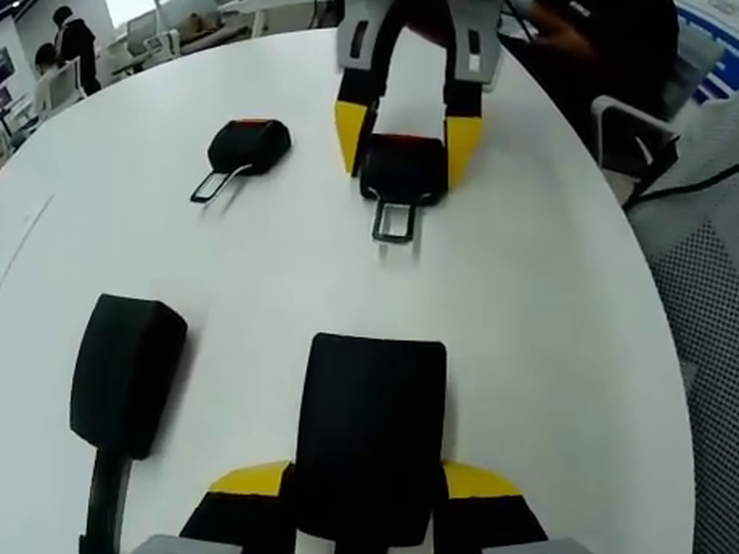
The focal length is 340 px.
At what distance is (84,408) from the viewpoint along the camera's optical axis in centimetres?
10.7

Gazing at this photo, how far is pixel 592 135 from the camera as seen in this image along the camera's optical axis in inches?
24.94

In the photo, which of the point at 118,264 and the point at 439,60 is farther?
the point at 439,60

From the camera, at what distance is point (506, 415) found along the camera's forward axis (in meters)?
0.131

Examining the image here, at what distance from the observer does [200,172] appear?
0.780 ft

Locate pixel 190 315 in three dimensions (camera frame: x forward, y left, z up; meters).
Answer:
(0.163, 0.096, -0.020)

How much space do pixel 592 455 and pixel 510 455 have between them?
0.044 meters

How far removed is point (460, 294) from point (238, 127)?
7.65 inches

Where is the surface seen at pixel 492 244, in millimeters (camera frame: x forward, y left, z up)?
(185, -70, 19)

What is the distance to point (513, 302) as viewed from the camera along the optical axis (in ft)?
0.536

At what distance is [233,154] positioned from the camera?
216 millimetres

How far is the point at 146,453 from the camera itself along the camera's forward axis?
0.381ft

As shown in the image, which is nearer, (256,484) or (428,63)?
(256,484)

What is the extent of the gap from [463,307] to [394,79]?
0.916 ft

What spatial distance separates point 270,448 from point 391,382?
65mm

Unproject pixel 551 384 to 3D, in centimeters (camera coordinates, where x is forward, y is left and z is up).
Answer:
(13.7, -8.6, -4.9)

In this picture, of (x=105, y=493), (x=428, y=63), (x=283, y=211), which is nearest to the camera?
(x=105, y=493)

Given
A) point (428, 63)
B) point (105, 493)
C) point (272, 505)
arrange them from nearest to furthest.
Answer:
point (272, 505), point (105, 493), point (428, 63)

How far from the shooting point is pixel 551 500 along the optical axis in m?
0.107

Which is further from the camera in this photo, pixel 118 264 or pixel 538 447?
pixel 118 264

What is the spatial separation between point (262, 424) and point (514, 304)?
13.4 centimetres

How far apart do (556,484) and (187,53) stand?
2660 millimetres

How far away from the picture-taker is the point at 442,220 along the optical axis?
196mm
